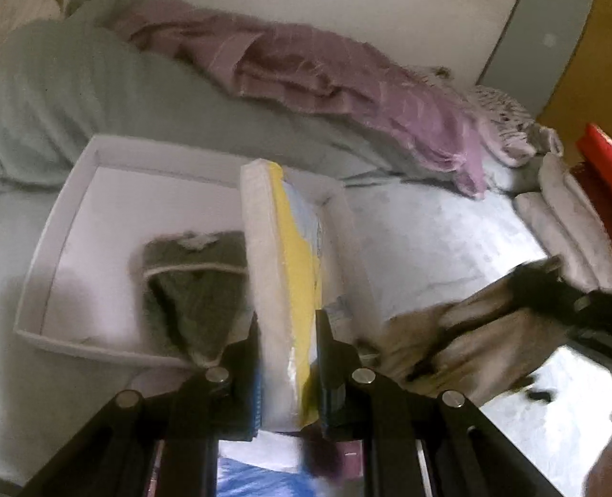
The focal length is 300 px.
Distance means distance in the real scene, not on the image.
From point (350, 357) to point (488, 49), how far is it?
170.8cm

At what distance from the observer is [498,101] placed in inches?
33.20

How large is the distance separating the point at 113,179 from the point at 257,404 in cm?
26.0

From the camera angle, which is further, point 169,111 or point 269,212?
point 169,111

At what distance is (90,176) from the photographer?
21.7 cm

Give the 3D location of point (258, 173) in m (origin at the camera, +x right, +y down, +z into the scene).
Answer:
(-0.017, -0.027, 0.103)

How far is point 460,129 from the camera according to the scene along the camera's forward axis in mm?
452

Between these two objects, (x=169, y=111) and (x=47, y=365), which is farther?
(x=169, y=111)

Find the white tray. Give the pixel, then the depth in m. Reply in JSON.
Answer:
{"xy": [66, 237], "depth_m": 0.181}

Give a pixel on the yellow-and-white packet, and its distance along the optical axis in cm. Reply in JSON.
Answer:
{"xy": [279, 275], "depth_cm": 8.9}

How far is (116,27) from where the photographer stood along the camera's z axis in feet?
1.146

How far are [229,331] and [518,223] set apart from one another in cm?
78.0

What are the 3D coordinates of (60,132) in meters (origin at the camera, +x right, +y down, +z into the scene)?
(-0.232, -0.111, 0.191)

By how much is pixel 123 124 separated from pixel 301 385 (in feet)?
0.898

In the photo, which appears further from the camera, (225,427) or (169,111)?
(169,111)

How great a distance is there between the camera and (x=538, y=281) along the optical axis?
0.101m

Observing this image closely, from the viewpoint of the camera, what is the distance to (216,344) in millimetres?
144

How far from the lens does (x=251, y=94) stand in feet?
0.881

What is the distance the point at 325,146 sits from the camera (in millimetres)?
327

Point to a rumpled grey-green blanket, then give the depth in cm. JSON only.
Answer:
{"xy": [66, 88], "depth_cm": 17.9}
